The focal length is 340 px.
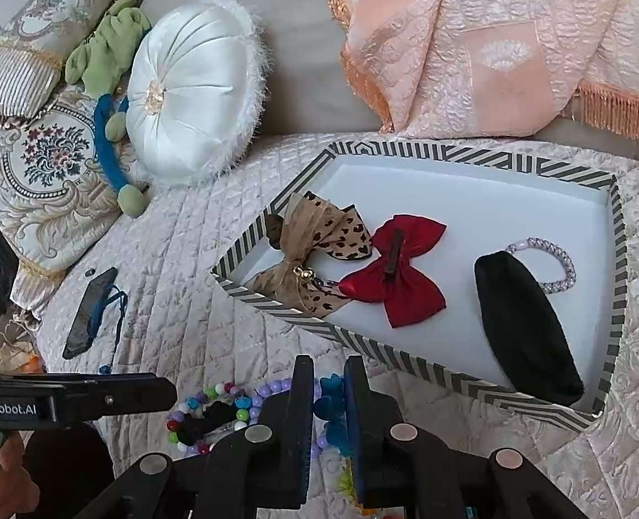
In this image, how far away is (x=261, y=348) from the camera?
0.277 metres

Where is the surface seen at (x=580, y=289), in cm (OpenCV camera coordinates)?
(19.7, 1.9, 20.1)

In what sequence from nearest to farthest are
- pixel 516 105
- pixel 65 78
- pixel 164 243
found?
pixel 516 105 < pixel 164 243 < pixel 65 78

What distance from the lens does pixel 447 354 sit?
21.6 centimetres

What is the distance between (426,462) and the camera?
0.208ft

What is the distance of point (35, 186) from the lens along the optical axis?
54.8 centimetres

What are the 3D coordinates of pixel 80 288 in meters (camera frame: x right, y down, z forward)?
(-0.438, 0.046, 0.514)

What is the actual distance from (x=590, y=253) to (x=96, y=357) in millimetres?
541

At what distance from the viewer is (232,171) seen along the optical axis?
1.853 ft

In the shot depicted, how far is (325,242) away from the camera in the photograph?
276mm

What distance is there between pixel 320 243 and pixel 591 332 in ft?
0.727

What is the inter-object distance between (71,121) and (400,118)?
75.5 centimetres

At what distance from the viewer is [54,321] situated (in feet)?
1.618

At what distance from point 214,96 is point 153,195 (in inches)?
11.25

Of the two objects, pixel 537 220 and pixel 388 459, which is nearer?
pixel 388 459

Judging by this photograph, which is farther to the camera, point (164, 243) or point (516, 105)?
point (164, 243)

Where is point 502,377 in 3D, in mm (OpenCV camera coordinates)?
(119, 75, 189)

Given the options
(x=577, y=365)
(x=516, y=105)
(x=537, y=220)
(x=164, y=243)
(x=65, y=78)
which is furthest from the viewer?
(x=65, y=78)

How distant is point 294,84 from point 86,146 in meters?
0.495

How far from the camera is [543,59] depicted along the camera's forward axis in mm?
257

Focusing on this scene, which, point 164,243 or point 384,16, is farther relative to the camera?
point 164,243

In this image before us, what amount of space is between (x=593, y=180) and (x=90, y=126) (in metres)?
0.927

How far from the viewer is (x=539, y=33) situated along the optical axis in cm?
24.3
